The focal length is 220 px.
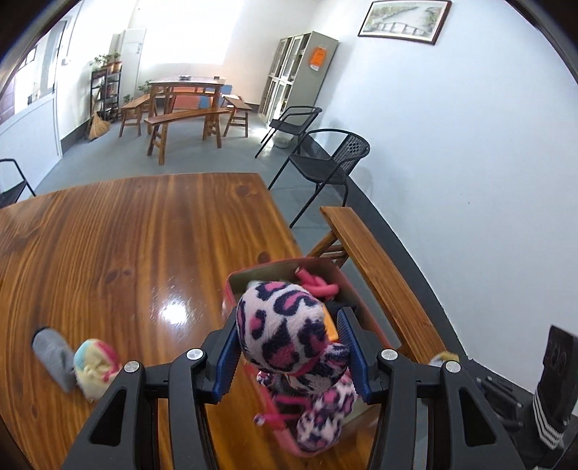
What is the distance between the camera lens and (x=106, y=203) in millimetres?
362

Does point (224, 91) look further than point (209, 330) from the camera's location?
Yes

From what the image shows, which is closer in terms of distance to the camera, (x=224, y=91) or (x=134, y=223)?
(x=134, y=223)

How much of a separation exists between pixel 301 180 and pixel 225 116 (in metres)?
2.04

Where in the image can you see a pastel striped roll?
[96,363]

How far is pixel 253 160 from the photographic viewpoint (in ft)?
7.60

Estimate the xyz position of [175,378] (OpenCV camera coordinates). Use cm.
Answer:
(-3.9, 4.2, 5.9)

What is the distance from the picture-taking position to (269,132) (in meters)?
2.85

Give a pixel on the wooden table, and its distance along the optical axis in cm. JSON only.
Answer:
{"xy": [108, 246], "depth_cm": 30.1}

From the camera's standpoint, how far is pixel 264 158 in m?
2.43

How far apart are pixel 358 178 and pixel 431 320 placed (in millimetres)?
1436

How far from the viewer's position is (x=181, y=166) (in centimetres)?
185.9

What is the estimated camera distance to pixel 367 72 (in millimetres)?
1626

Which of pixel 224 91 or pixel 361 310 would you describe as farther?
pixel 224 91

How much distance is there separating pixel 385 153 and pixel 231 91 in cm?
345.7

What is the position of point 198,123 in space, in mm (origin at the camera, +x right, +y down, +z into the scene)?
(-1444, -2001, 2757)

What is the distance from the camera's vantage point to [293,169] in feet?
7.98

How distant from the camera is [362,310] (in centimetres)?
31.0

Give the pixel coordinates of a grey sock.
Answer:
(52, 356)

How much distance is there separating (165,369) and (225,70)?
461.8 centimetres
